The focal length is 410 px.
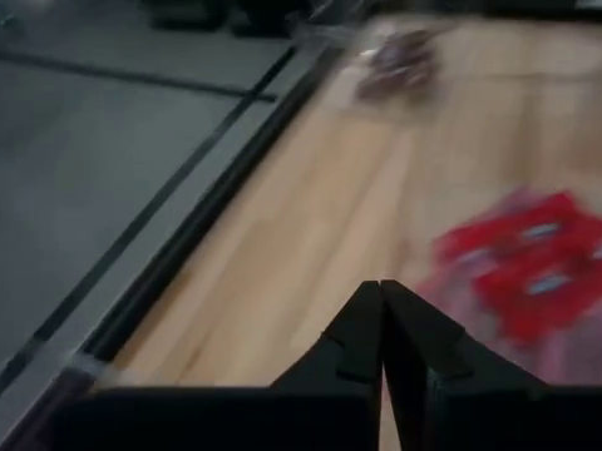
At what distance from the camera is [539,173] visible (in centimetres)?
35.9

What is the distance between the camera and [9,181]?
2.07 meters

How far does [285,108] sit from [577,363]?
0.39 meters

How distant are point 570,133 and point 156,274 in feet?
1.37

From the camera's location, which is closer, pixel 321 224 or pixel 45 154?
pixel 321 224

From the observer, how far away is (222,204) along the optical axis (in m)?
0.42

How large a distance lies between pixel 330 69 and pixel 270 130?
14.9cm

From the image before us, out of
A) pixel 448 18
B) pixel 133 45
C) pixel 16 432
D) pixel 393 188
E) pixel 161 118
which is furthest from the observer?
pixel 133 45

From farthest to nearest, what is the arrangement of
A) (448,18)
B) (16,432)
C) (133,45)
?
(133,45), (448,18), (16,432)

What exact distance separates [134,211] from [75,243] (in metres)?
0.25

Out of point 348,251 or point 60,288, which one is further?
point 60,288

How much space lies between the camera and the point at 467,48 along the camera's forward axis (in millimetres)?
506

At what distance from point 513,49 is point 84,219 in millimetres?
1751

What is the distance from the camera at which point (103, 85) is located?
2.50 metres

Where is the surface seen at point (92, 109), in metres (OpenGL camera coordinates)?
(-1.147, 0.641, -2.352)

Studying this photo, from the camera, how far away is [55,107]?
2.45 metres

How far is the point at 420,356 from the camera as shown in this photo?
0.07 meters

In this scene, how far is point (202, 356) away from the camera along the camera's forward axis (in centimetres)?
32.5

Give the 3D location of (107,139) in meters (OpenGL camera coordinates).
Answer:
(-0.965, 0.430, -2.128)

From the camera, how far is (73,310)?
4.894ft

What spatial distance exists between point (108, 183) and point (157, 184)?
0.25 meters

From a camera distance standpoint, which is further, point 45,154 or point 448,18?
point 45,154

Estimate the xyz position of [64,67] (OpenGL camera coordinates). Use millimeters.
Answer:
(-1527, 1030, -2777)
